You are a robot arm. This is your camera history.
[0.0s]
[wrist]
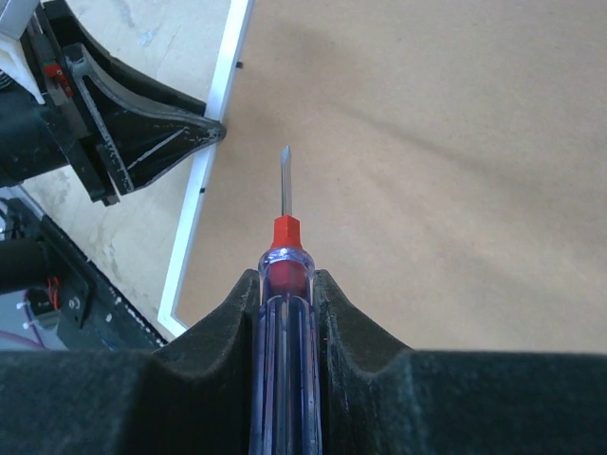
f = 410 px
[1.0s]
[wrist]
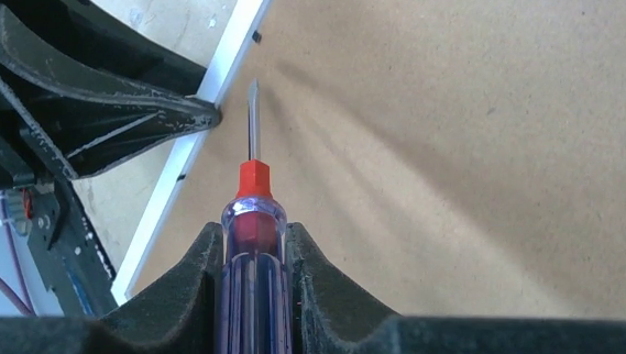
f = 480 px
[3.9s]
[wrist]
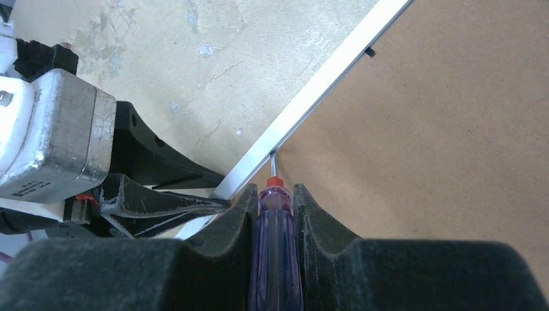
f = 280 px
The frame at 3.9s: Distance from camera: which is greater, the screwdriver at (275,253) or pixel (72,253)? The screwdriver at (275,253).
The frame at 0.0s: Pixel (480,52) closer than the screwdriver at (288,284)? No.
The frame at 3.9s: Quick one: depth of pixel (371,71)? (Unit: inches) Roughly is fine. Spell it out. Eight inches.
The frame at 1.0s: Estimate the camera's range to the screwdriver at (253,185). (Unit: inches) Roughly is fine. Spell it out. Six inches.
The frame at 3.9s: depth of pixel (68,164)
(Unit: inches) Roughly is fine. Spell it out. Four inches.
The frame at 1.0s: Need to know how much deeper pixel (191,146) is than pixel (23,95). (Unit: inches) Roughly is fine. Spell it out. Four inches.
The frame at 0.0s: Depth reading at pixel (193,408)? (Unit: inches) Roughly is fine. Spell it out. Two inches.
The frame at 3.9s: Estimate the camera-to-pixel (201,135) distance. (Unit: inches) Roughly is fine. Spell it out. Eleven inches.
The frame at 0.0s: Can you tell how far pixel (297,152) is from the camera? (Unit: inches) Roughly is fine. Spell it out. Eleven inches.
